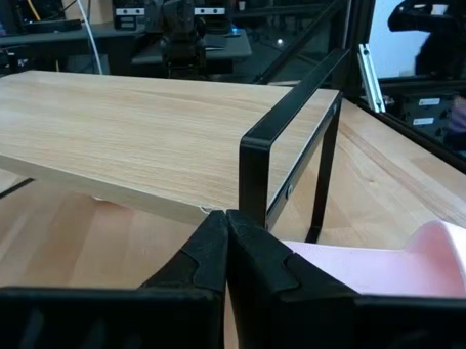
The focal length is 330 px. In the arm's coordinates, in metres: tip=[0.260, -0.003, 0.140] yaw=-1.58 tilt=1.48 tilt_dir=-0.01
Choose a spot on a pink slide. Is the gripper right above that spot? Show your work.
Pink slide: pixel (452, 263)
Where the gripper would land: below the picture
Gap right in the picture ≈ 0.156 m
Gap up in the picture ≈ 0.078 m
Picture right, in the arm's axes = (cos(yaw), sin(yaw)) = (cos(-1.58), sin(-1.58)) = (-0.009, -1.000)
Picture up, in the arm's axes = (-sin(yaw), cos(yaw)) = (1.000, -0.009)
Move = gap right * picture right + gap up * picture up = 0.156 * (-0.009, -1.000) + 0.078 * (1.000, -0.009) = (0.077, -0.157) m
Target = tip + move = (0.260, -0.003) + (0.077, -0.157) = (0.337, -0.160) m
Length of the move = sqrt(0.077^2 + (-0.157)^2) = 0.175 m
Lined up (within 0.02 m)? 0.175 >= 0.02, so no
